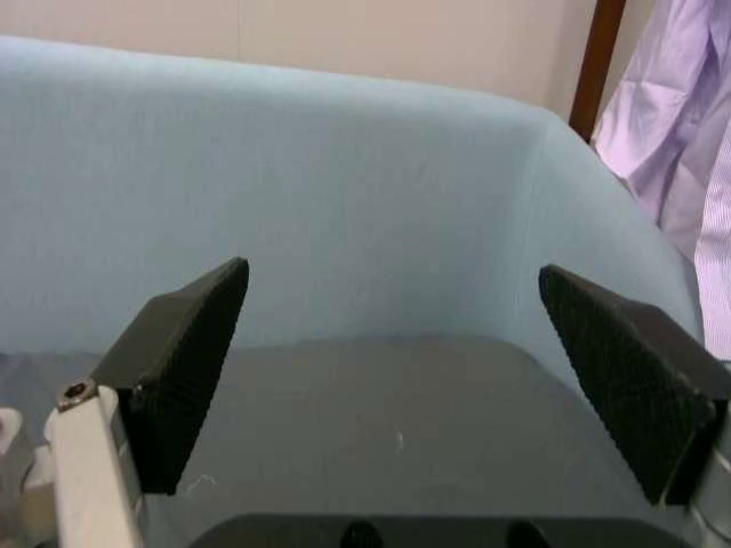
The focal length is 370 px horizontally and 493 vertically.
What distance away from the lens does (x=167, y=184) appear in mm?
588

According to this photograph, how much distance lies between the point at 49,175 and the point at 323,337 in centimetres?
48.2

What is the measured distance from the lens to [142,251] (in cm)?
61.5

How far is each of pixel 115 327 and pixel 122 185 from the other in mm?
195

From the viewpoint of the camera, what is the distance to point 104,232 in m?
0.591

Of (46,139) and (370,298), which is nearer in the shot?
(46,139)

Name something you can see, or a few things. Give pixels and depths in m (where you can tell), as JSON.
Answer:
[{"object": "shirt", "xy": [673, 103]}, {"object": "rack post", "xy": [596, 58], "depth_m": 0.710}]

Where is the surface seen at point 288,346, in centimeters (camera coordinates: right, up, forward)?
(-14.6, -10.5, 73.2)

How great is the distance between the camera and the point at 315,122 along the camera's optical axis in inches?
24.24

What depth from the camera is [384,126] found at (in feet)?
2.119

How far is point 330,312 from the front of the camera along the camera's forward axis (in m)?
0.733

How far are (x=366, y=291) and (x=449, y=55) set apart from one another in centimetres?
41.2

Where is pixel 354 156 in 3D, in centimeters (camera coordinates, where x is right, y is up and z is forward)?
(-1.3, 15.7, 65.0)

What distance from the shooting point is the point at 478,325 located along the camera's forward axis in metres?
0.804

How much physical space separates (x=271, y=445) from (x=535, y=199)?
1.920 feet

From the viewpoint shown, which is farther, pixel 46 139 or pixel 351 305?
pixel 351 305

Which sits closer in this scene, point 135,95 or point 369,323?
point 135,95

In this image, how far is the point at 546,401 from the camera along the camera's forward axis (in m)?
0.658
